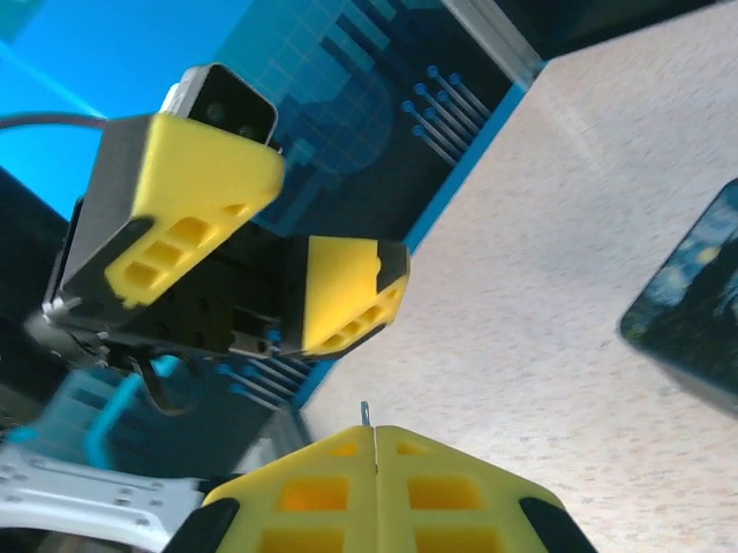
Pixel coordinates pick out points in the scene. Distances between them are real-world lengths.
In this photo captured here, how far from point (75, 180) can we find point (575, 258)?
2.127 ft

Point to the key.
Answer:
(366, 411)

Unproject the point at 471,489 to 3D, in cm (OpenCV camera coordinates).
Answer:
(1.5, 3.2, 6.9)

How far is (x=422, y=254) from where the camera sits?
70.9 centimetres

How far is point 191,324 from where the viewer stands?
0.181m

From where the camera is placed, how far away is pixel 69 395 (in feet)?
2.211

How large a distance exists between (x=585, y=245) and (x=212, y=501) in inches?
18.00

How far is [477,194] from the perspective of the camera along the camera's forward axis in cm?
67.7

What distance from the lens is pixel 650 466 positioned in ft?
0.965

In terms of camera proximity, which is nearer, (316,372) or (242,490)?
(242,490)

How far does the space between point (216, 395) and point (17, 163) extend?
43.7cm

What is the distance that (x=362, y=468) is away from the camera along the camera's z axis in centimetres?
7.2

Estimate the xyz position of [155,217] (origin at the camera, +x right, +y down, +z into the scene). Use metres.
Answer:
(-0.056, -0.017, 0.116)

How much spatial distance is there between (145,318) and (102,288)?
0.036 metres

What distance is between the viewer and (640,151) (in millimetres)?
462

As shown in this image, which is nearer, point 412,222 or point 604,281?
point 604,281

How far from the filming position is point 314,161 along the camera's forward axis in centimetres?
72.9
